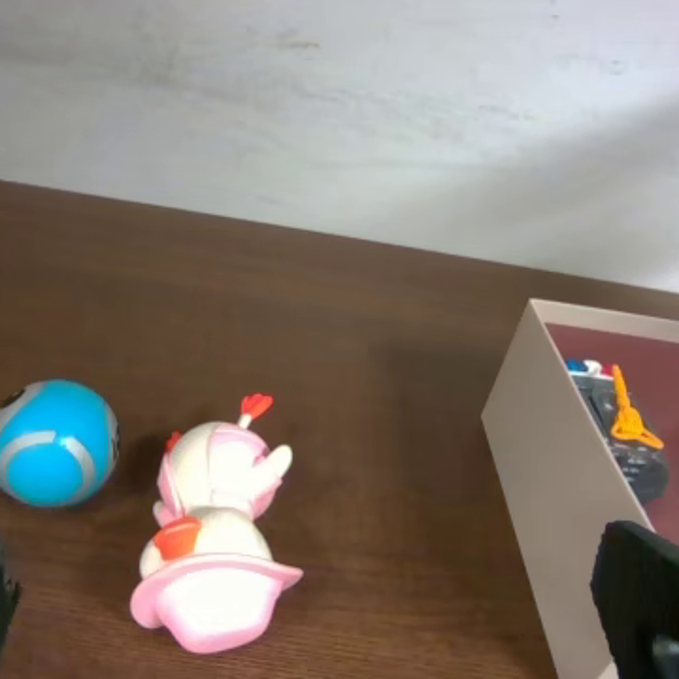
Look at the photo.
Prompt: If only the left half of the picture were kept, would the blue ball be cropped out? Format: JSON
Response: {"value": "no"}

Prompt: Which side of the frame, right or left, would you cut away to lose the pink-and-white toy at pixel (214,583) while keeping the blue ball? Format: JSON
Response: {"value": "right"}

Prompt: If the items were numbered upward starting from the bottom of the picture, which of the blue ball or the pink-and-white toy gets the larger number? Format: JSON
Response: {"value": "the blue ball"}

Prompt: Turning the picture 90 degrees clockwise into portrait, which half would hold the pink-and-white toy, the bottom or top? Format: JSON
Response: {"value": "top"}

